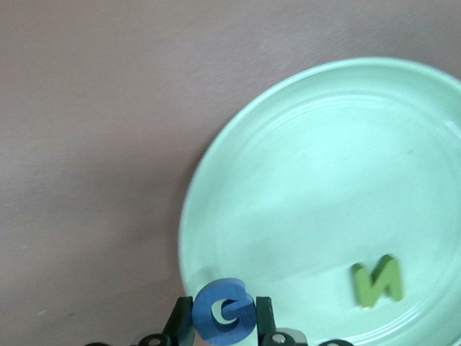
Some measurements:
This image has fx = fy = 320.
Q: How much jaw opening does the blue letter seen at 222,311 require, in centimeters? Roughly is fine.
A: About 3 centimeters across.
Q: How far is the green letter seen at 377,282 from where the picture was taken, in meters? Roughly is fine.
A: That's 0.20 meters.
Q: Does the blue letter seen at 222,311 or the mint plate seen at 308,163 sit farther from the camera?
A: Probably the mint plate.
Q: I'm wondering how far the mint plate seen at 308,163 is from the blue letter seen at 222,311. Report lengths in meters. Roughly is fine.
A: ~0.10 meters
